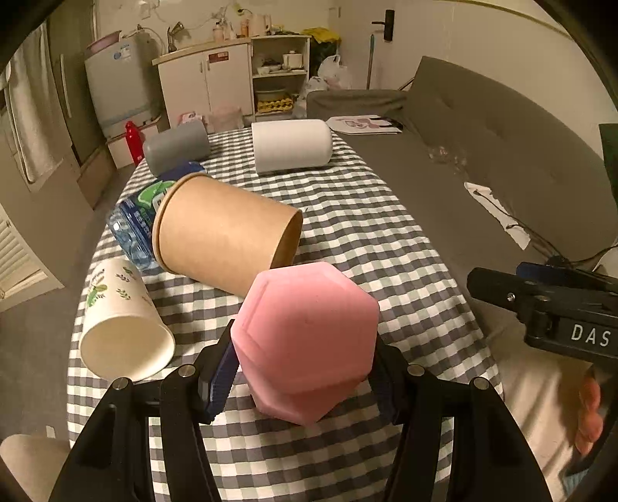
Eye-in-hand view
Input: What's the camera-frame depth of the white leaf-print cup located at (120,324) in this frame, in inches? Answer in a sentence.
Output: In this image, the depth of the white leaf-print cup located at (120,324) is roughly 4.3 inches.
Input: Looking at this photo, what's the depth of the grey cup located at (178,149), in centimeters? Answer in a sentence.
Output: The estimated depth of the grey cup located at (178,149) from the camera is 29.3 centimeters.
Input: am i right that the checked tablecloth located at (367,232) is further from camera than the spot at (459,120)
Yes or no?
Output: no
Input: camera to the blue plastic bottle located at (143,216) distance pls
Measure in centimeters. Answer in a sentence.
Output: The distance between the lens and the blue plastic bottle located at (143,216) is 16.8 centimeters.
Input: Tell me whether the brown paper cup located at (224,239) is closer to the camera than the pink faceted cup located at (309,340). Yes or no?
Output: no
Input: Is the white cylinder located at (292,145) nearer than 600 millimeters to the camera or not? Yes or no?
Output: yes
